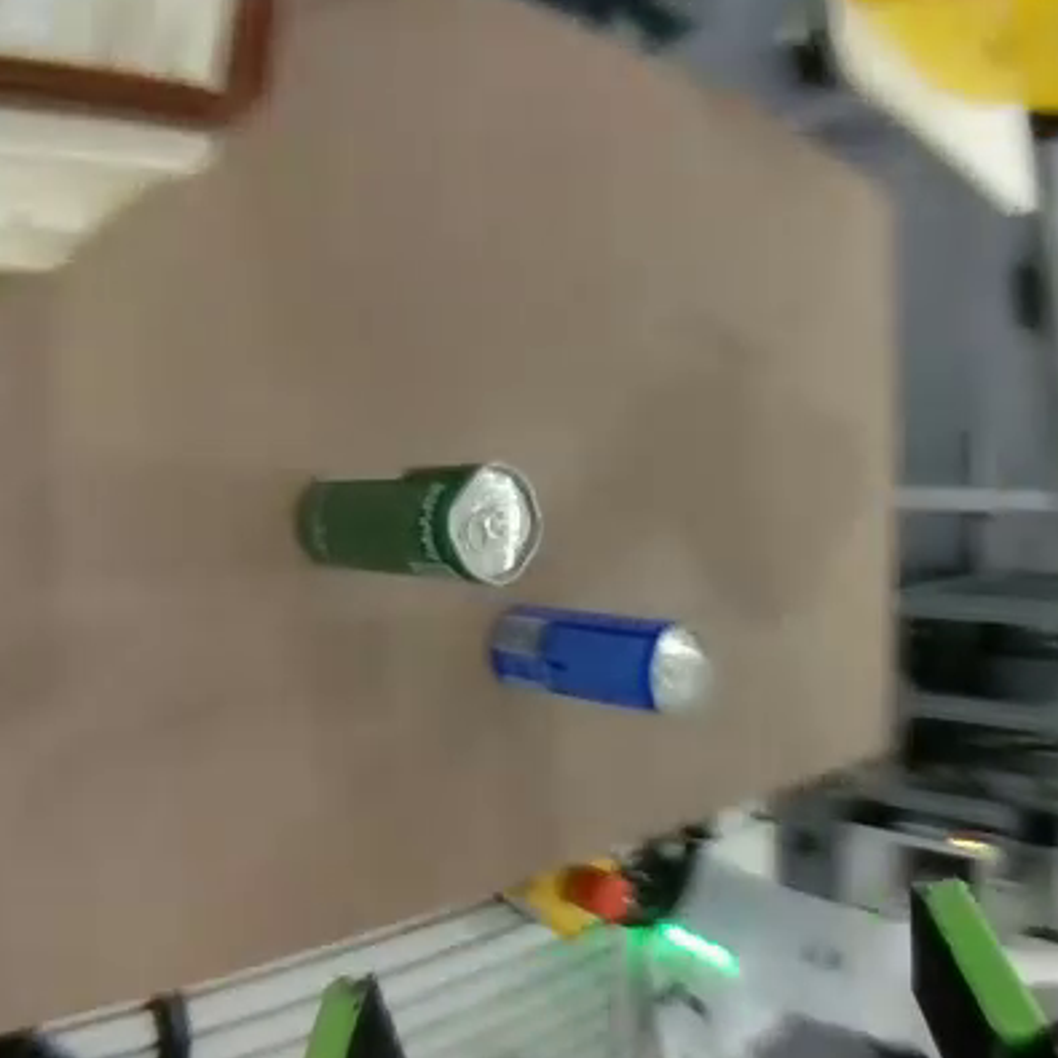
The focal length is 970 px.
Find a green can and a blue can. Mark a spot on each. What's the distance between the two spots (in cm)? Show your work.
Green can: at (411, 523), depth ≈ 42.9 cm
Blue can: at (598, 657), depth ≈ 55.5 cm
Difference in the image plane ≈ 10.6 cm
Depth difference = 55.5 − 42.9 = 12.6 cm
Distance = √(difference in the image plane² + depth difference²) = √(10.6² + 12.6²) = 16.5 cm
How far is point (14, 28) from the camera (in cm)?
28.3
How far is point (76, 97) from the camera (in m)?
0.196
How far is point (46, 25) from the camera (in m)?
0.281
